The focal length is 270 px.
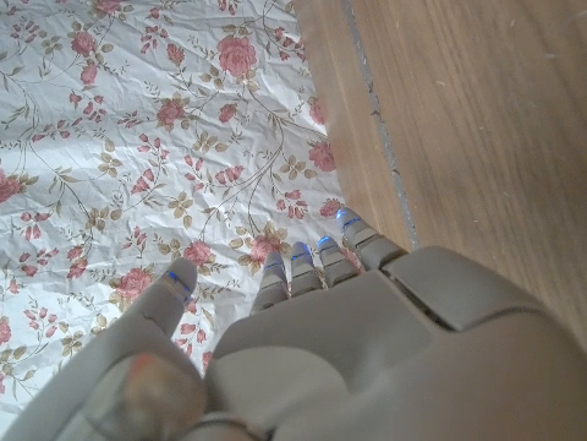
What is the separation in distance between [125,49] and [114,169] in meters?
0.241

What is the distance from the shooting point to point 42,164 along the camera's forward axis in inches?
22.02

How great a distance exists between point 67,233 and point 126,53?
1.185 feet

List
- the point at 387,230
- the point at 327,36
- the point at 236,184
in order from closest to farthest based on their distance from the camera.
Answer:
1. the point at 387,230
2. the point at 327,36
3. the point at 236,184

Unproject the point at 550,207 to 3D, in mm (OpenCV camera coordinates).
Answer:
(113, -5, 119)

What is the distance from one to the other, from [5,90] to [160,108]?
1.102 ft

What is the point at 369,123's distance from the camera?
309mm

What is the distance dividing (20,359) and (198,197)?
41.1cm

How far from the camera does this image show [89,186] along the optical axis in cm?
54.9

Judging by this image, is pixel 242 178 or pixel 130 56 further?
pixel 130 56

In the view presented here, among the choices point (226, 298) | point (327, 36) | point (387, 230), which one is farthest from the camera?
point (226, 298)

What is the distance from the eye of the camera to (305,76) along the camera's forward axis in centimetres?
57.3

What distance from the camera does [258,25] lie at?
1.943ft

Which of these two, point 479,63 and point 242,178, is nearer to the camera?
point 479,63

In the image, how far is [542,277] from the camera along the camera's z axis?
0.132 metres

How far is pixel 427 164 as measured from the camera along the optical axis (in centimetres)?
21.0

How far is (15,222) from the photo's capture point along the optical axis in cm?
52.8

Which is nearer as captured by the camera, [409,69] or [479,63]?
[479,63]

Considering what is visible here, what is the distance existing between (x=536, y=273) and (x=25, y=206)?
0.759 metres

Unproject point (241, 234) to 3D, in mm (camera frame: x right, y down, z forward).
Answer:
(-97, 24, 509)

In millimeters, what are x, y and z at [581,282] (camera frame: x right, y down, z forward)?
(120, 24, 113)

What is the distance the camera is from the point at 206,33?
1.938 ft

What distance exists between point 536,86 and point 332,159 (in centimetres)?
44.1
